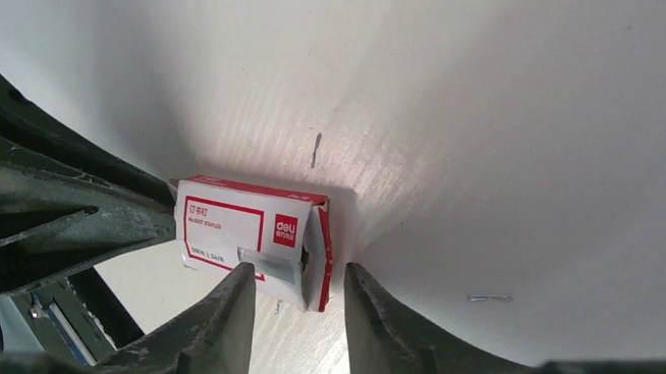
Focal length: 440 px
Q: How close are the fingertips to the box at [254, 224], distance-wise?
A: Roughly 23mm
